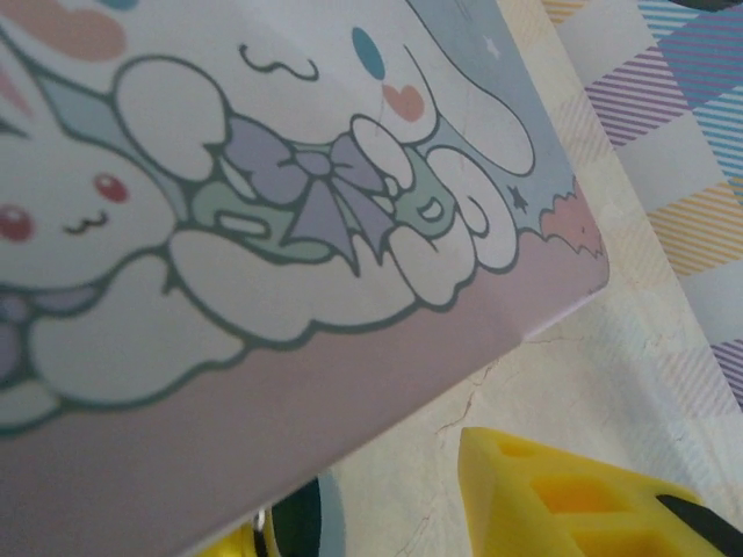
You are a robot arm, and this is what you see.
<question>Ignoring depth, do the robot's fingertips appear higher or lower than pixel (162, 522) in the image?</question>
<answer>higher</answer>
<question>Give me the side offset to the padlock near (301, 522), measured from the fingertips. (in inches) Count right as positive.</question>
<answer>-0.6</answer>
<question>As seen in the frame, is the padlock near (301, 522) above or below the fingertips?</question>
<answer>below</answer>
